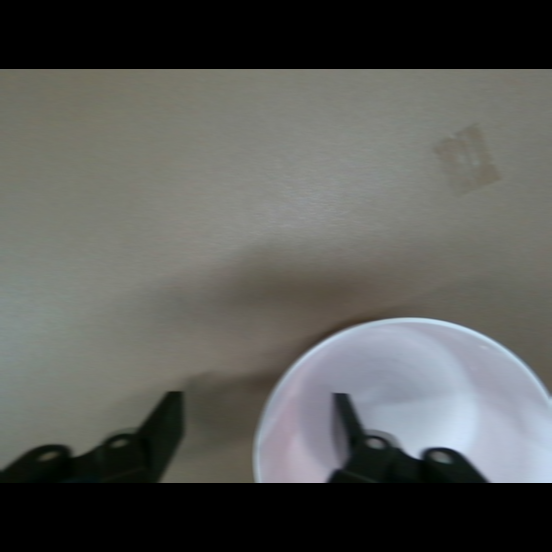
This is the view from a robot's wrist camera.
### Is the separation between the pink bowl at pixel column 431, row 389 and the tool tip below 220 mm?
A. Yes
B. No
A

